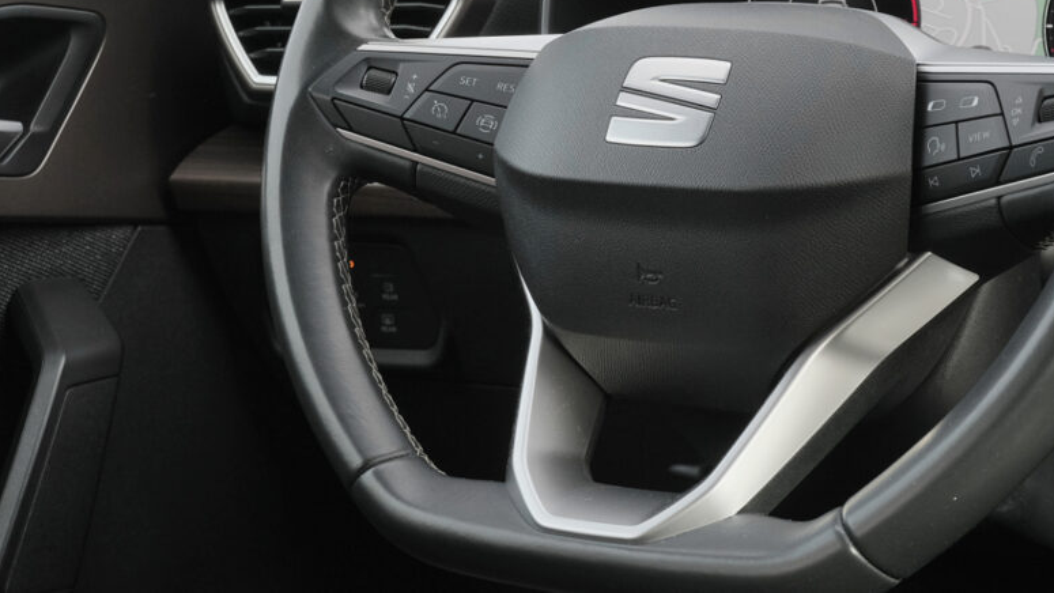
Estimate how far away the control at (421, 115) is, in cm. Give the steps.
Edge pixels: (315, 92), (493, 148)
Physical size ≈ 7.2 cm
Size in pixels = √((493 - 315)² + (148 - 92)²) = 187 px
Focal length ≈ 2630 px
Distance from the camera = focal length × physical size / size in pixels = 2630 × 7.2 / 187 = 101.3 cm
